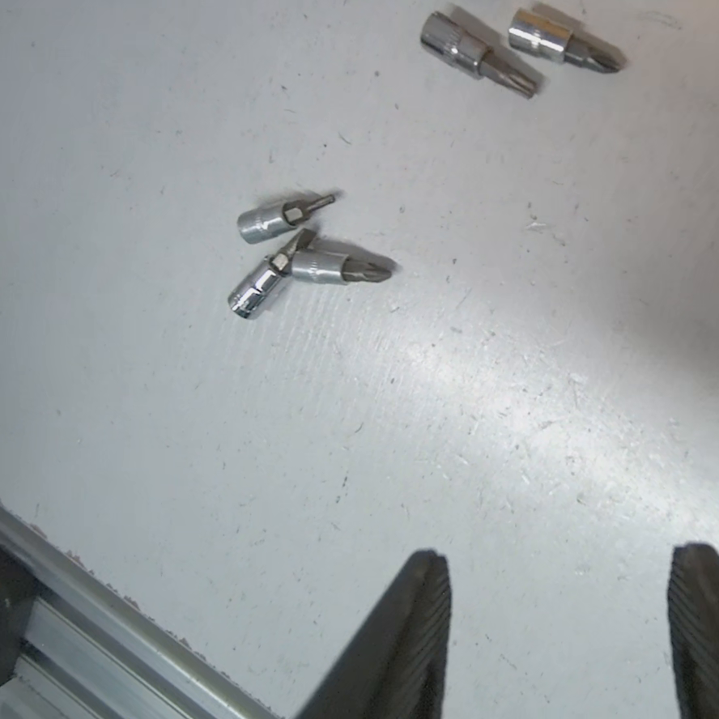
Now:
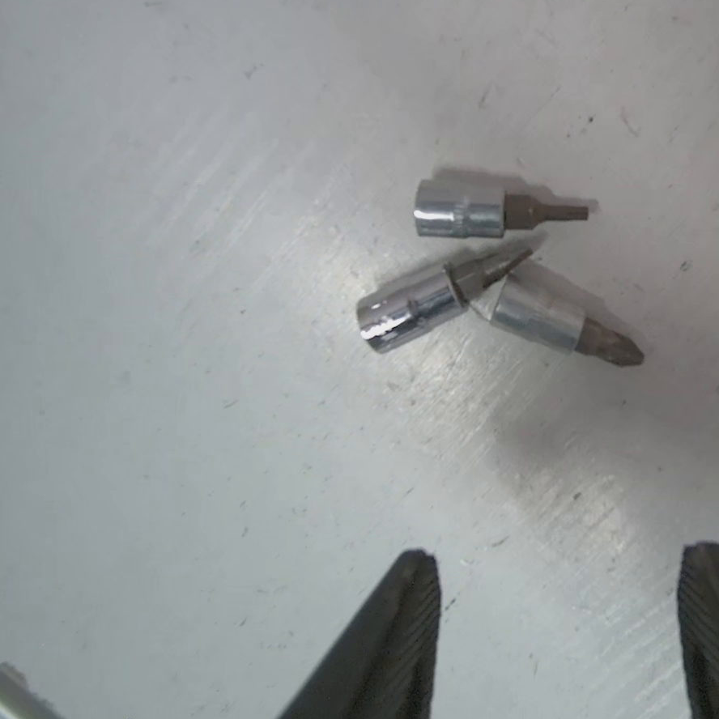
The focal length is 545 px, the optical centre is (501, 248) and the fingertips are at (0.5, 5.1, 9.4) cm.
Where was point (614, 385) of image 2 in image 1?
[387, 298]
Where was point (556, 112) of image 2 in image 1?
[307, 148]
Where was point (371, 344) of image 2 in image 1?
[242, 316]
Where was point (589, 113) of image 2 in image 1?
[323, 142]
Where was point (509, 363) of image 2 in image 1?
[321, 302]
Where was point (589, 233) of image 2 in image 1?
[345, 209]
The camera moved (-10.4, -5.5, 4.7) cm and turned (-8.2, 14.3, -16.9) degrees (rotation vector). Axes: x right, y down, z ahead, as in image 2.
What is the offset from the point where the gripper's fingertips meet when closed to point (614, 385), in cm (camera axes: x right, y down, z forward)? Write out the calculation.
In image 1: (387, 298)
Lens distortion: small
Without the rotation = (387, 298) rotated by (8.2, -14.3, 16.9) degrees = (236, 162)
Shift in x = 236 - 614 = -378 px
Pixels from centre = 236 - 501 = -265 px
Depth = (focal length * move right - pixels from centre * move ahead) / shift = (545 * (-10.4) - (-265) * 4.7) / (-378) = (-5668 - (-1245.5)) / (-378) = -4422.5 / (-378) = 11.7 cm
Right of the camera ~ 2.4 cm
Down from the camera ~ 2.7 cm
From the fingertips = (right, down, depth) - fingertips = (2.4, 2.7, 11.7) - (0.5, 5.1, 9.4) = (1.9, -2.4, 2.3) cm
Would the fingertips close on that exact spot? no
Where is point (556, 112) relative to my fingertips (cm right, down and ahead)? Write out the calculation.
In image 1: (307, 148)
Lens distortion: small
Without the rotation = (307, 148) rotated by (8.2, -14.3, 16.9) degrees = (182, -38)
Shift in x = 182 - 556 = -374 px
Pixels from centre = 182 - 501 = -319 px
Depth = (focal length * move right - pixels from centre * move ahead) / shift = (545 * (-10.4) - (-319) * 4.7) / (-374) = (-5668 - (-1499.3)) / (-374) = -4168.7 / (-374) = 11.1 cm
Right of the camera ~ 1.1 cm
Down from the camera ~ -2.6 cm
From the fingertips = (right, down, depth) - fingertips = (1.1, -2.6, 11.1) - (0.5, 5.1, 9.4) = (0.6, -7.7, 1.7) cm
Would the fingertips close on that exact spot? no
